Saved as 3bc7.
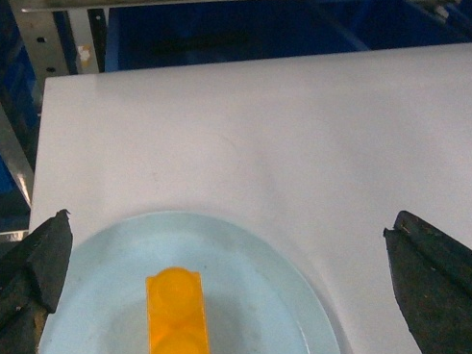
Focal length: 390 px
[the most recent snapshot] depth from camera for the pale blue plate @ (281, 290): 24.7 centimeters
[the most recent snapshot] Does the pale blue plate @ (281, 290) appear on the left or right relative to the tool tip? Right
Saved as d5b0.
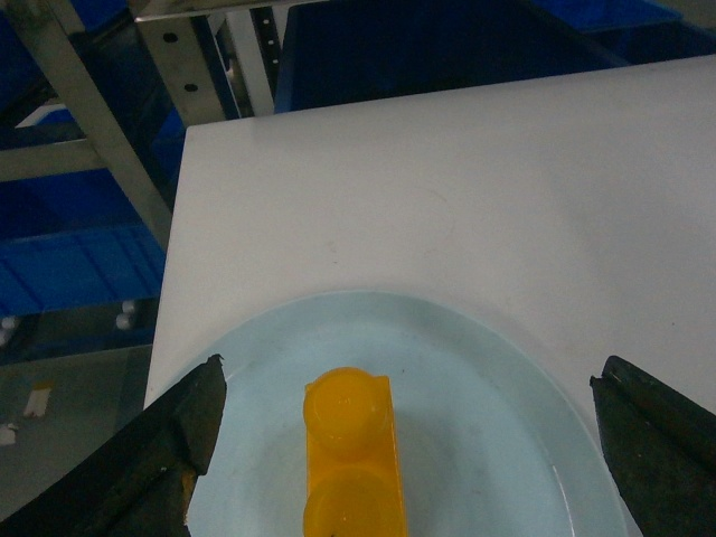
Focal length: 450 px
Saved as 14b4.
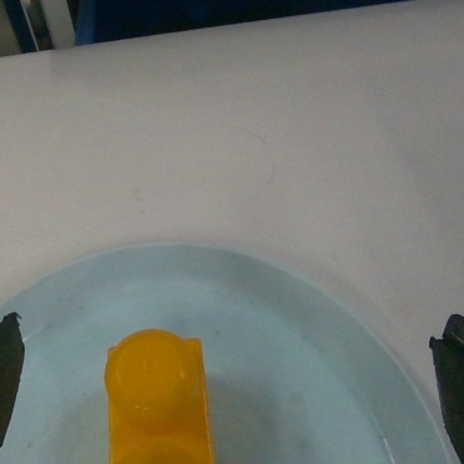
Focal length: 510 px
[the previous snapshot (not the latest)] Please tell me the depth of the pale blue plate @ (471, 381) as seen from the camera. 19.9 centimeters
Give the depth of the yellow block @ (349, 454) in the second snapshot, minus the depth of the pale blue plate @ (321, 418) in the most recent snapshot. -4.7 centimeters
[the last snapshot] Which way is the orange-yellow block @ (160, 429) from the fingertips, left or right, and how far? 1.4 centimeters left
